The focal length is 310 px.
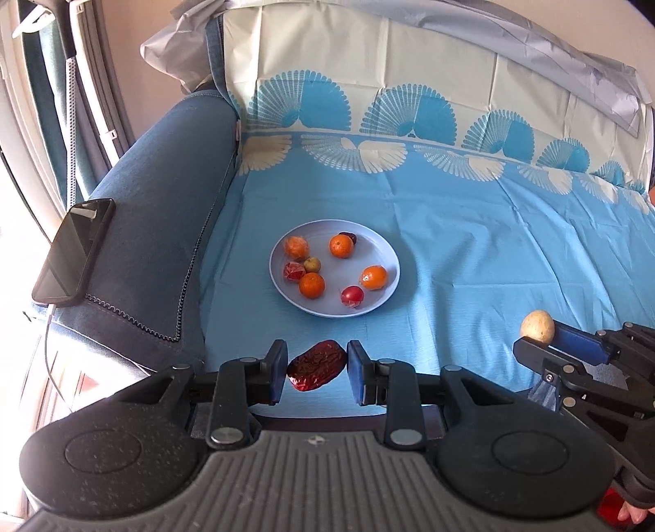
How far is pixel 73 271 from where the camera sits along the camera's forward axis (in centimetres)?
25.2

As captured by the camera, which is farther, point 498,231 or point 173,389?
point 498,231

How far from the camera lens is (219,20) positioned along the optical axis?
525mm

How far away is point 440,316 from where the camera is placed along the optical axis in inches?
16.56

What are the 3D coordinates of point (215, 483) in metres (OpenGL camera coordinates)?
(-0.019, -0.039, -0.044)

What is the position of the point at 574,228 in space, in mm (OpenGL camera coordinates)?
(635, 112, -555)

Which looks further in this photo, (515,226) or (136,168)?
(515,226)

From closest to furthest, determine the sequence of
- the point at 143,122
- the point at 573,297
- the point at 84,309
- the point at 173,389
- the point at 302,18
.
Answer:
the point at 173,389
the point at 84,309
the point at 573,297
the point at 302,18
the point at 143,122

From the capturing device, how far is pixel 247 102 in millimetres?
656

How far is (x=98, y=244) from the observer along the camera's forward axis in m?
0.287

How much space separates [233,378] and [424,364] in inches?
13.33

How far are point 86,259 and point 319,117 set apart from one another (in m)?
0.633

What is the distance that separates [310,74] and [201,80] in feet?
1.023

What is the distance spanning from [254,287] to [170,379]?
36.3cm

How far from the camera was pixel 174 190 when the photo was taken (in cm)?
41.1

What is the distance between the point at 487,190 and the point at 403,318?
44.9 cm

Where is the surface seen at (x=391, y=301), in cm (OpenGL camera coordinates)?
(10.8, -4.2, -44.6)

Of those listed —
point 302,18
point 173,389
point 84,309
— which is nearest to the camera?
point 173,389

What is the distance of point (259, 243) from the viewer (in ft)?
1.664

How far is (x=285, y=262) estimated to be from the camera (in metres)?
0.472

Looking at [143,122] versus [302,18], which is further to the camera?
[143,122]

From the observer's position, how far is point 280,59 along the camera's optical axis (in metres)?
0.599

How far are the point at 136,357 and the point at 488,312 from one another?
48.9 centimetres
